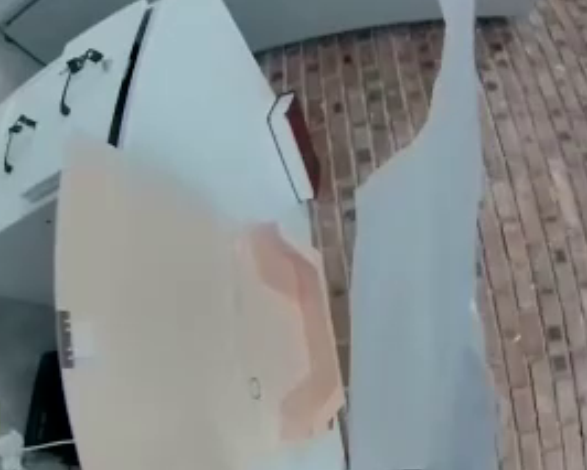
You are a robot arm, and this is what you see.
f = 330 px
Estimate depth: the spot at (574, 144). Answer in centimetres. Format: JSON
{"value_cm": 81.2}

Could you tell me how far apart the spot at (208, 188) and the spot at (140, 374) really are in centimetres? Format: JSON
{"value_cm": 28.2}

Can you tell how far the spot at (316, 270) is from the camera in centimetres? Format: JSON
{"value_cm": 74.6}

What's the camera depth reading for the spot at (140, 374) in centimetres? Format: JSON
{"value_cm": 30.1}

